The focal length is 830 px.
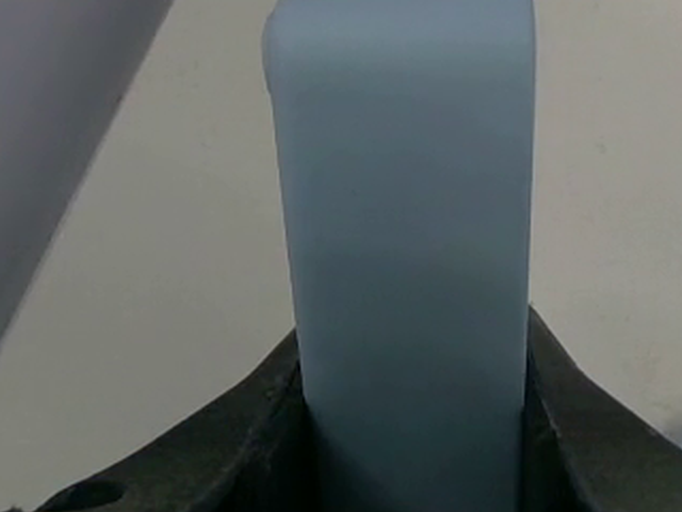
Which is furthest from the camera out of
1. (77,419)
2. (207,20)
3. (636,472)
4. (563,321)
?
(207,20)

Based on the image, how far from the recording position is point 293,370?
115mm

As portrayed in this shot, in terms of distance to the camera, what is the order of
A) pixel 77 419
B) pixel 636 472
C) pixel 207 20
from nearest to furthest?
1. pixel 636 472
2. pixel 77 419
3. pixel 207 20

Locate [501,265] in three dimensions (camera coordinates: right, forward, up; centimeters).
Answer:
(1.7, 8.9, -0.1)

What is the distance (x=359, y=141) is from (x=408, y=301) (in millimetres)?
19

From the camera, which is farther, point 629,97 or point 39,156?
point 39,156

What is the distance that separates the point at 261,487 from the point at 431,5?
0.171ft

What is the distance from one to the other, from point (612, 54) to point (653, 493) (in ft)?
1.046

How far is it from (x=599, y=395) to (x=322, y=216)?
4.1 cm

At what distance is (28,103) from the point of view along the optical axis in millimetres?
409

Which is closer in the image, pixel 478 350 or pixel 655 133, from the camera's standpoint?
pixel 478 350

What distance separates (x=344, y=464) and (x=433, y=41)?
0.175 feet

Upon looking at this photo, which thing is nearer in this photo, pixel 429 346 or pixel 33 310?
pixel 429 346

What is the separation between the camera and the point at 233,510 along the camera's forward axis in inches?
3.18

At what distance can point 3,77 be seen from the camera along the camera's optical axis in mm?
392

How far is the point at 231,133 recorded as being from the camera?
0.393 meters

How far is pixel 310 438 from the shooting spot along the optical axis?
116 mm

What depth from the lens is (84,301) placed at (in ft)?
1.292

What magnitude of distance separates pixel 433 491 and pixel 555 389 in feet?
0.064

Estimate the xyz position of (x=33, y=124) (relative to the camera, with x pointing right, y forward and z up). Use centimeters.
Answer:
(-14.3, 41.4, 6.3)

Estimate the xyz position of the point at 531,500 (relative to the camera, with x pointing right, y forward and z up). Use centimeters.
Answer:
(2.3, 10.1, -3.0)

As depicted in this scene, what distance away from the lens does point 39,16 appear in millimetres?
396

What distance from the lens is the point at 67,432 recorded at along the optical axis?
15.04 inches
